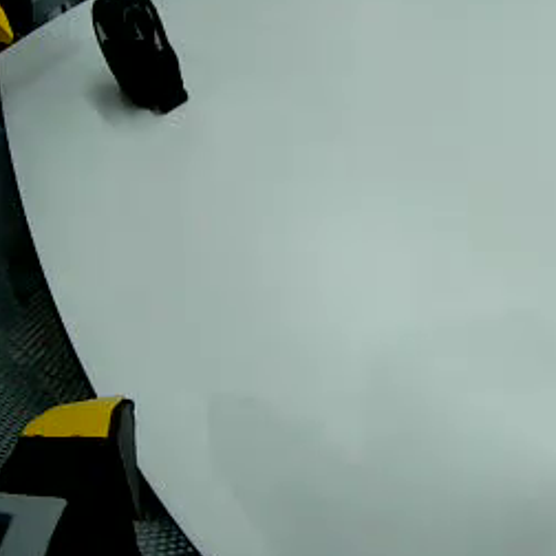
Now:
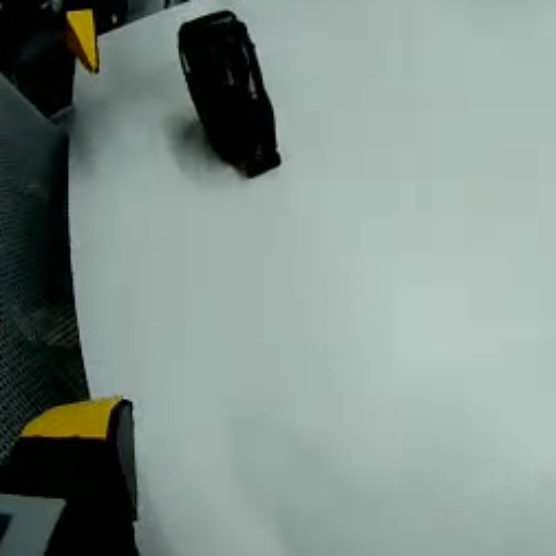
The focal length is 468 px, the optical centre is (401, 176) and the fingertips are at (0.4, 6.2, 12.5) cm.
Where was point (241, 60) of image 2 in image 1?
[147, 20]
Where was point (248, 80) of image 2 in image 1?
[154, 35]
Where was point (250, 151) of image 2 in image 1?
[162, 91]
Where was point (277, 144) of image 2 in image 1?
[183, 83]
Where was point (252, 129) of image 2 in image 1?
[161, 75]
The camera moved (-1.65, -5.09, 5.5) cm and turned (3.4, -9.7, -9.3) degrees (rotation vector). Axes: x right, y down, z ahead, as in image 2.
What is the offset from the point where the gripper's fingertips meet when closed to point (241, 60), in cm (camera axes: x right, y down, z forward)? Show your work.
In image 1: (147, 20)
Lens distortion: too large to triangulate
Estimated depth ≈ 28.0 cm
Right of the camera ≈ -10.2 cm
Down from the camera ≈ -7.4 cm
Offset = (right, down, depth) - fingertips = (-10.2, -7.4, 28.0) - (0.4, 6.2, 12.5) = (-10.6, -13.6, 15.5) cm
Between the fingers? no
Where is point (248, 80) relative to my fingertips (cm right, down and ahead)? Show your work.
In image 1: (154, 35)
Lens distortion: too large to triangulate
Estimated depth ≈ 28.2 cm
Right of the camera ≈ -9.8 cm
Down from the camera ≈ -6.1 cm
Offset = (right, down, depth) - fingertips = (-9.8, -6.1, 28.2) - (0.4, 6.2, 12.5) = (-10.2, -12.3, 15.7) cm
Between the fingers? no
